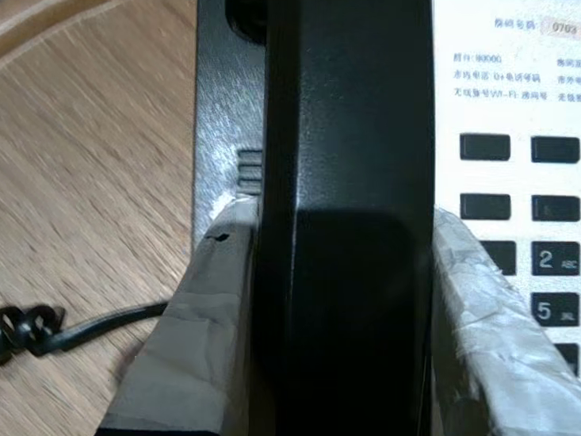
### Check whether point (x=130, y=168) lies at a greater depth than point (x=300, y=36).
yes

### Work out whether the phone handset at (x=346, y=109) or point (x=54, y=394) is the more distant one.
point (x=54, y=394)

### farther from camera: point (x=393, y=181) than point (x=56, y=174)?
no

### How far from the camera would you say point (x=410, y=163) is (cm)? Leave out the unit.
11.1

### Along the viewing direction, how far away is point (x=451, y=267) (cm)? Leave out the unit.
10.2

